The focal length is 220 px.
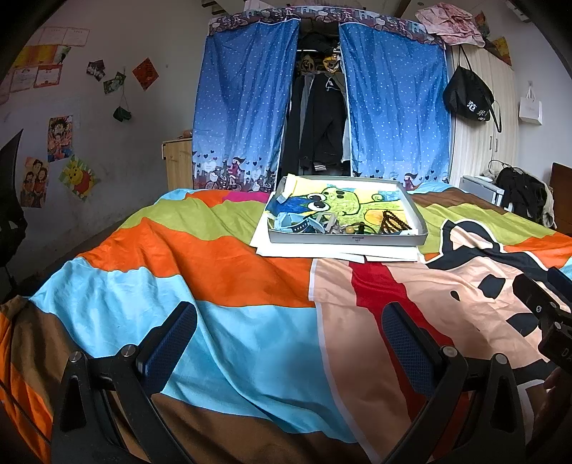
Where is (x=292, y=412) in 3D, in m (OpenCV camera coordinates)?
(0.005, 0.173, 0.171)

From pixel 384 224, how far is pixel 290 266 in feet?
0.798

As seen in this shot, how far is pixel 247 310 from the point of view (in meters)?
0.298

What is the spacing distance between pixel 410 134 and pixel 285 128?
73.9cm

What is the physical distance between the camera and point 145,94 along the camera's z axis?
164.2cm

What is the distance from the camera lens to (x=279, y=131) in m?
1.140

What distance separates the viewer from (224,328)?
0.271 m

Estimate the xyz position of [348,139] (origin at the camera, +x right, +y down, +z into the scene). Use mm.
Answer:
(372, -618, 1200)

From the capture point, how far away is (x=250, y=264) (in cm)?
39.7

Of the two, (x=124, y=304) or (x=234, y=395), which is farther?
(x=124, y=304)

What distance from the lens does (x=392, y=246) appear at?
43.6cm

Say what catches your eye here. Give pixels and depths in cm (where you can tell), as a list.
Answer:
- shallow grey tray (347,239): 42.9 cm
- dark brown bead string (393,221)
- wooden cabinet (177,164): 151.5 cm
- blue-banded watch (297,225): 43.3 cm
- bright striped cartoon cover (215,257): 42.8 cm

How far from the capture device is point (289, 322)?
0.285 m

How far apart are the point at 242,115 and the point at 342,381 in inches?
52.79

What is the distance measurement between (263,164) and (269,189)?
6.14 inches

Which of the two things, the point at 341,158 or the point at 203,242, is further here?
the point at 341,158

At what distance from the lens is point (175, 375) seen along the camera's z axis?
17.4cm

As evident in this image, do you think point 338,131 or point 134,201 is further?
point 134,201
